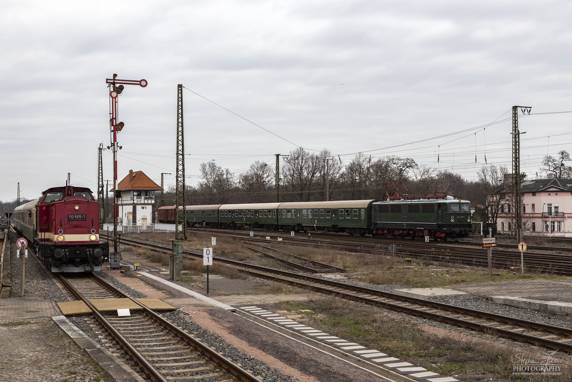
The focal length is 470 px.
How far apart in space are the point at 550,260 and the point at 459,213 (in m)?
10.8

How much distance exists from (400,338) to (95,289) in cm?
1105

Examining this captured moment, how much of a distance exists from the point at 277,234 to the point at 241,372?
38.9 m

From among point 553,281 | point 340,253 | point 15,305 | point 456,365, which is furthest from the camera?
point 340,253

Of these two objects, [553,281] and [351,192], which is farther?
[351,192]

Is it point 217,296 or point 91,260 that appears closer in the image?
point 217,296

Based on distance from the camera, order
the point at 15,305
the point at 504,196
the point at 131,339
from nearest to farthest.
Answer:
the point at 131,339, the point at 15,305, the point at 504,196

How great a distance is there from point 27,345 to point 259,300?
274 inches

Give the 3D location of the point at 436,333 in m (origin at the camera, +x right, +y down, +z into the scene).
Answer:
(3.35, 3.15, 10.51)

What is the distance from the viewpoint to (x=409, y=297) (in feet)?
46.7

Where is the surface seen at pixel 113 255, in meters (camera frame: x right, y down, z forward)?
(-7.99, 2.98, 21.84)

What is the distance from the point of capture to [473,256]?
2573 centimetres

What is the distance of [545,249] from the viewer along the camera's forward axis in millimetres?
30016

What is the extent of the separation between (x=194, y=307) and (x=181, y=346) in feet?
13.0

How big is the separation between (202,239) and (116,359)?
3281cm

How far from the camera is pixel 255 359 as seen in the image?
332 inches

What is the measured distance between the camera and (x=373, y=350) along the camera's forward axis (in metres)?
9.20

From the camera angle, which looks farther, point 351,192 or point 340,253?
point 351,192

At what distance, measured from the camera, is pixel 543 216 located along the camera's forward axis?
226 ft

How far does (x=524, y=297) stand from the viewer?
45.9 ft

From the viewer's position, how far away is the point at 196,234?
4659cm

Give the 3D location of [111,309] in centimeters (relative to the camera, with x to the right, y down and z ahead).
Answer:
(-456, 308, 1233)

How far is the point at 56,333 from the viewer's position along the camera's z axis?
10.0m
